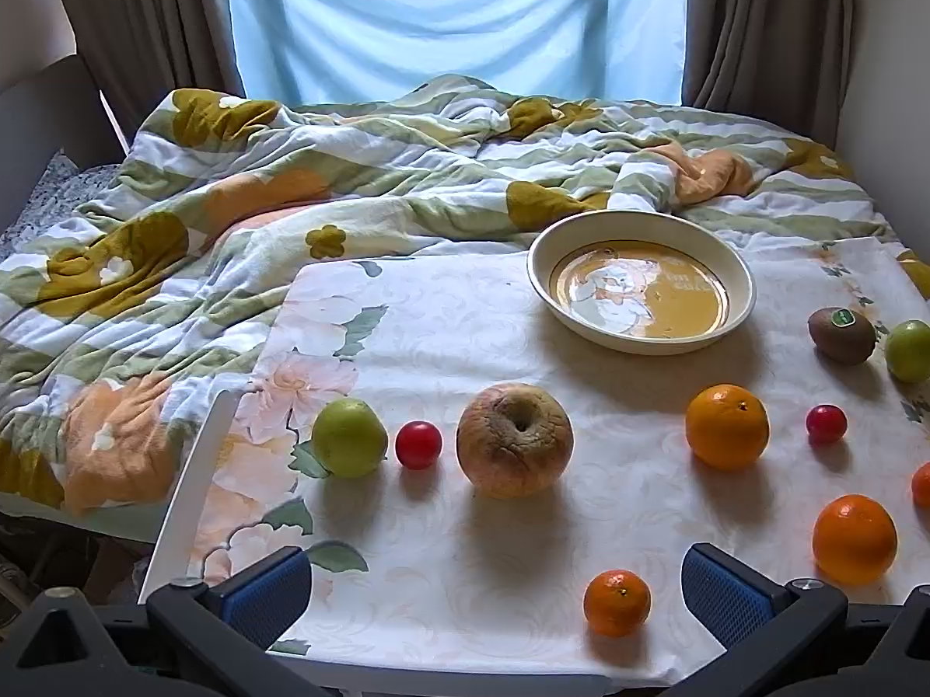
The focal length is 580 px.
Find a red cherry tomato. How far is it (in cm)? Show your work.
Pixel: (417, 443)
Endpoints: (418, 420), (418, 470)
Apparent size = 470 - 420 = 50 px
Physical size: about 3.2 cm
Depth = focal length * physical size / apparent size = 580 * 3.2 / 50 = 37.1 cm
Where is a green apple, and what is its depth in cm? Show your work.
Pixel: (348, 438)
Endpoints: (324, 408), (372, 472)
Apparent size = sqrt((372 - 324)^2 + (472 - 408)^2) = 80 px
Physical size: about 5.1 cm
Depth = focal length * physical size / apparent size = 580 * 5.1 / 80 = 37.0 cm
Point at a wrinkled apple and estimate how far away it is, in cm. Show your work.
Pixel: (515, 440)
Endpoints: (456, 440), (573, 440)
Apparent size = 573 - 456 = 117 px
Physical size: about 6.8 cm
Depth = focal length * physical size / apparent size = 580 * 6.8 / 117 = 33.7 cm
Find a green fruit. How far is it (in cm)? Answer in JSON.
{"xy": [913, 351], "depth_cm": 39.0}
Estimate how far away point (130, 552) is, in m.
0.85
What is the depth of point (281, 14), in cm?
126.3
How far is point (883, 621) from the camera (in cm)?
8.1
